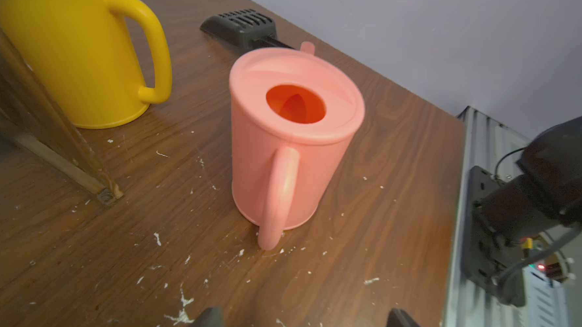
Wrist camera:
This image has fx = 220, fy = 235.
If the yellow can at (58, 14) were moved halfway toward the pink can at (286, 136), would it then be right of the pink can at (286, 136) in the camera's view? No.
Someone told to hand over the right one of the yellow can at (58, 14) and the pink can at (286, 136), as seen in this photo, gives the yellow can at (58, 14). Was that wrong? Yes.
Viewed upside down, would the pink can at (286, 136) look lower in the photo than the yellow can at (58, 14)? No.
